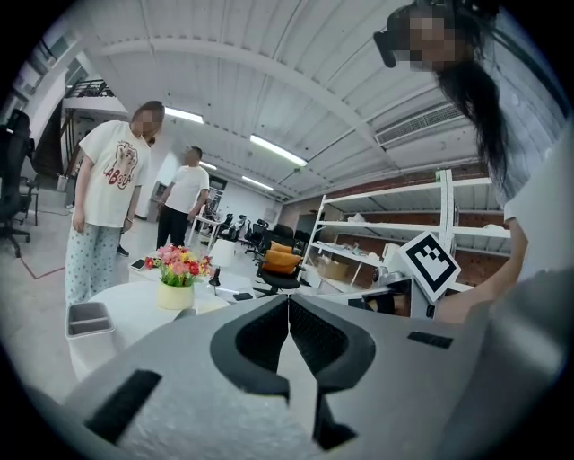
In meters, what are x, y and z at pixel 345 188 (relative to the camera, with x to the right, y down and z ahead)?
(1.449, -1.007, 3.102)

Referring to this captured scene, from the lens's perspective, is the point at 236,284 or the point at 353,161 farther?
the point at 353,161

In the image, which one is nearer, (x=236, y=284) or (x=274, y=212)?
(x=236, y=284)

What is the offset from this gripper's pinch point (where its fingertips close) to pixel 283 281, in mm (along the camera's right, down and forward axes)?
(-45, 627, 1576)

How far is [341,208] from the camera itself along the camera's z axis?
8.638 ft

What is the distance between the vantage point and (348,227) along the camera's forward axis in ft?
6.609

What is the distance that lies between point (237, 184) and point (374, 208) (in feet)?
15.626

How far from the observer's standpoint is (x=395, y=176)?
1911 mm

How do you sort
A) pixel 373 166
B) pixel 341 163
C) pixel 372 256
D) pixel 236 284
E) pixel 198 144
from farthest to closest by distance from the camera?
pixel 198 144, pixel 341 163, pixel 373 166, pixel 372 256, pixel 236 284

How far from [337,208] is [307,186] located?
2.224 metres

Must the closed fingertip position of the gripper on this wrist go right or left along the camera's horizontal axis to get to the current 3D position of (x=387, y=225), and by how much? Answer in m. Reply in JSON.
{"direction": "right", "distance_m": 1.126}

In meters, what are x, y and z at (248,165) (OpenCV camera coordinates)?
(-1.317, -2.207, 4.374)

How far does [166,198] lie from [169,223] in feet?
1.088

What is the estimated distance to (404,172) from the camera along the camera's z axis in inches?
66.62

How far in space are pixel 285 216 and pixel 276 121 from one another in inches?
148.87

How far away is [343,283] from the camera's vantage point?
1734 mm

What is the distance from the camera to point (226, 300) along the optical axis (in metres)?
0.833

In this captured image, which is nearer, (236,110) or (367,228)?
(367,228)

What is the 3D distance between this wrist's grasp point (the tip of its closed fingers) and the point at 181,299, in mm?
409

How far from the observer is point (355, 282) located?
206.2 centimetres

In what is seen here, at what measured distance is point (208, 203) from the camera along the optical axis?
9.901 ft

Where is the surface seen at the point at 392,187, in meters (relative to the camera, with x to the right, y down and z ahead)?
(1.853, -0.735, 1.972)

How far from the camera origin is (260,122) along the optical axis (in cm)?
223.7

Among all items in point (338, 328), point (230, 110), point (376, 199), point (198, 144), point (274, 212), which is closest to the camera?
point (338, 328)

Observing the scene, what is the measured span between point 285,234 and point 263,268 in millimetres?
643

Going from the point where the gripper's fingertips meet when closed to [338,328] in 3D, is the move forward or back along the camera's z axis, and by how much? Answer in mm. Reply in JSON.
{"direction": "back", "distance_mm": 49}

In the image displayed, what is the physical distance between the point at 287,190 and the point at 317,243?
3370 mm
